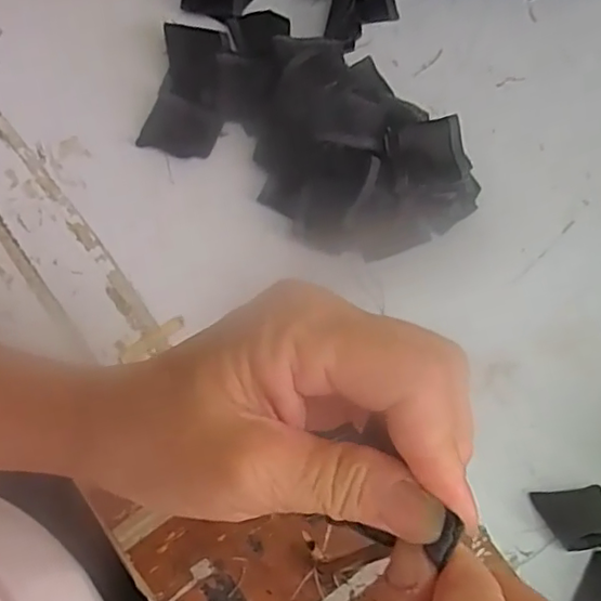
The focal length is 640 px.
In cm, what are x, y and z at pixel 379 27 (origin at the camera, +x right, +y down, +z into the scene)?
(5.9, -21.2, 53.3)

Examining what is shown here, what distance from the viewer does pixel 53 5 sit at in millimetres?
521

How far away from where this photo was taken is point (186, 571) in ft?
1.153

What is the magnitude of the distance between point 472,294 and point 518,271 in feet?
0.137

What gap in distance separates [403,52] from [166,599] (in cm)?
43.2

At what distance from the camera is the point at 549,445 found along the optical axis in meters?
0.410

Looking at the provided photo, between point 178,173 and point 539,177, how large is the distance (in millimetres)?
264

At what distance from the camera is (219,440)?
155 mm

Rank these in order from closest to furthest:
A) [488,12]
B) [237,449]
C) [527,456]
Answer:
[237,449], [527,456], [488,12]

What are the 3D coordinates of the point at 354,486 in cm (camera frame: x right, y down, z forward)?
(1.3, 4.7, 15.9)

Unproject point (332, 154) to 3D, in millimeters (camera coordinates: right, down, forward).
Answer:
(20, -96, 443)

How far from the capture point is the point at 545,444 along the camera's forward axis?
41.0cm

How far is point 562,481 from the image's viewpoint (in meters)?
0.402

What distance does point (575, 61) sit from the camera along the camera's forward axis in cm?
54.1

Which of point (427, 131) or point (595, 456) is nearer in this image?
point (595, 456)

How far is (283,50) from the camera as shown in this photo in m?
0.487

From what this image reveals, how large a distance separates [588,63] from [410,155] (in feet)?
0.627

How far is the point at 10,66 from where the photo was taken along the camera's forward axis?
1.633 feet

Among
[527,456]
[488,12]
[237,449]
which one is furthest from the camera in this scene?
[488,12]

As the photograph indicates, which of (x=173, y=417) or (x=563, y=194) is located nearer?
(x=173, y=417)

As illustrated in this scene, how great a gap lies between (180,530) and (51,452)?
0.195 m
